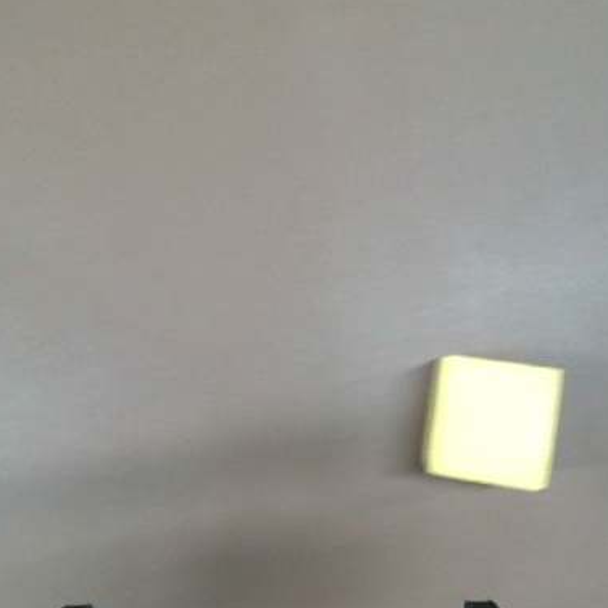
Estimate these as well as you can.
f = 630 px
true width of the yellow cube (millimetres) = 63
the yellow cube camera range (millimetres) = 317
